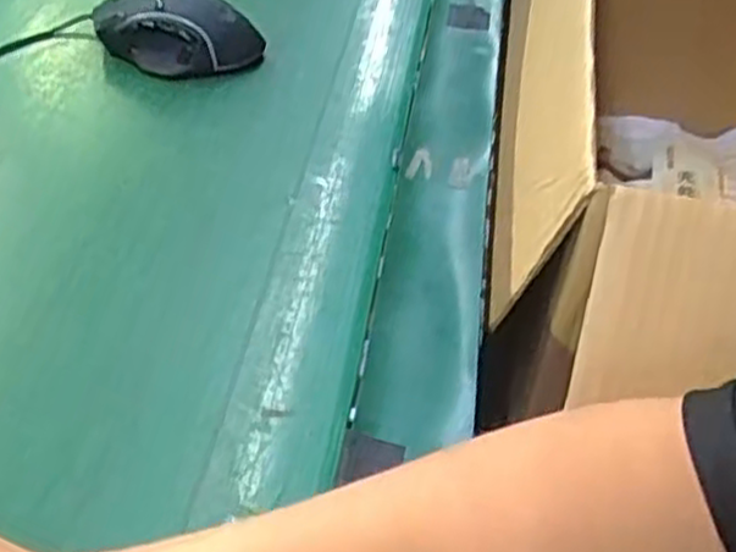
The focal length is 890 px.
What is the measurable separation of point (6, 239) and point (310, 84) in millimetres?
218

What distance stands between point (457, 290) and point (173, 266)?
5.44 inches

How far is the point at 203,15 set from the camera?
0.55m

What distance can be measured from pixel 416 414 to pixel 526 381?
0.383 feet

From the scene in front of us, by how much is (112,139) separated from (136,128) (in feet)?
0.05

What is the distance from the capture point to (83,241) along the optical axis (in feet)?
1.46

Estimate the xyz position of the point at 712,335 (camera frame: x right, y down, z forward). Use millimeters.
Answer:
(140, 24, 385)

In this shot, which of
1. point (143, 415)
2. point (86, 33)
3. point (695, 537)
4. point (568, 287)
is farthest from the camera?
point (86, 33)

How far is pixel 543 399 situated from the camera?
18.88 inches

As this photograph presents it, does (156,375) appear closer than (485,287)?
Yes

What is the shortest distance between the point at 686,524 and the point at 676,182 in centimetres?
57.4

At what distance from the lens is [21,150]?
500mm

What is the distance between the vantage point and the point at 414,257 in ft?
1.49

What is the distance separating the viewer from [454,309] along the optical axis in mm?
429

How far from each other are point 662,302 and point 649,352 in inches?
0.86

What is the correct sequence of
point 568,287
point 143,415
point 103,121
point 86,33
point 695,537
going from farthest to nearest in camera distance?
point 86,33, point 103,121, point 568,287, point 143,415, point 695,537

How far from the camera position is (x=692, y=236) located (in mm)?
388

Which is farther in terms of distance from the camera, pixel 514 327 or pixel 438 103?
pixel 438 103

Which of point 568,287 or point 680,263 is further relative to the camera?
point 568,287

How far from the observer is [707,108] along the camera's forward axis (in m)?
1.30

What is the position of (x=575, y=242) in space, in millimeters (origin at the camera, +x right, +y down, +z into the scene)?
(94, -15, 421)

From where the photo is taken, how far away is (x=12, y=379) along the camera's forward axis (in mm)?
374

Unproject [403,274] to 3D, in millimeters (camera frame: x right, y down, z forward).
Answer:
(17, -1, 443)
